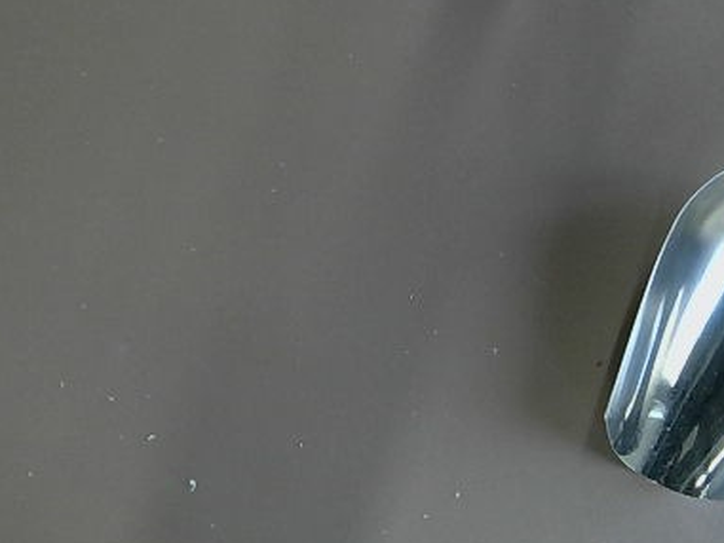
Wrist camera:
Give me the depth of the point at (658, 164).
Approximately 38.3 cm.
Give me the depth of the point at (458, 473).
Approximately 37.4 cm.
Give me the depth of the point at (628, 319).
Approximately 37.6 cm.
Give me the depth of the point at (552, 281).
Approximately 38.1 cm.
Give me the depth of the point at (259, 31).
Approximately 40.7 cm.
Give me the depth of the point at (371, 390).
Approximately 38.2 cm.
